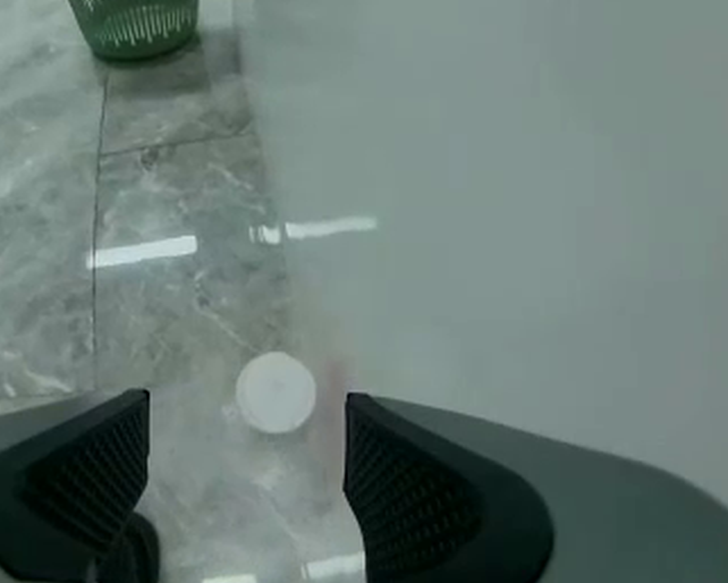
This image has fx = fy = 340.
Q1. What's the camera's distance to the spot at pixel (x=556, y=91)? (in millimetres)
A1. 82 millimetres.

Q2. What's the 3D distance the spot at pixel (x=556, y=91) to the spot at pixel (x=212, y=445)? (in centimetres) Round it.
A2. It's about 45 centimetres.

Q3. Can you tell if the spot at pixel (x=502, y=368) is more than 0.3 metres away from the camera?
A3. no

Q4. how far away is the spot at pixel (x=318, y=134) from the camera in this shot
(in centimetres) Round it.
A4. The spot at pixel (x=318, y=134) sits about 26 centimetres away.

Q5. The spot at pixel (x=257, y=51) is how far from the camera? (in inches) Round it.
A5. That's 16 inches.

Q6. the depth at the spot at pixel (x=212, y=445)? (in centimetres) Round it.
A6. I'd estimate 38 centimetres.

